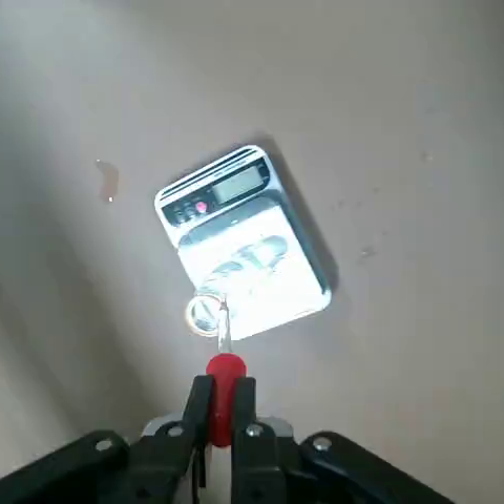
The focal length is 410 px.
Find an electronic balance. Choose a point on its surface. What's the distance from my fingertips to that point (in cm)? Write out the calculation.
Where the fingertips would meet: pixel (226, 396), depth: about 15.6 cm
Electronic balance: pixel (230, 221), depth: about 46.2 cm
Forward = object depth - fingertip depth = 46.2 - 15.6 = 30.6 cm
Right of the fingertips: about -1.3 cm
Down from the fingertips: about -9.2 cm
Distance = sqrt(forward^2 + right^2 + down^2) = sqrt(30.6^2 + (-1.3)^2 + (-9.2)^2) = 32.0 cm
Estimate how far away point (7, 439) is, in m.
0.689
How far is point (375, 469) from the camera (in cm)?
9.1
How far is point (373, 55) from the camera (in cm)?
40.8
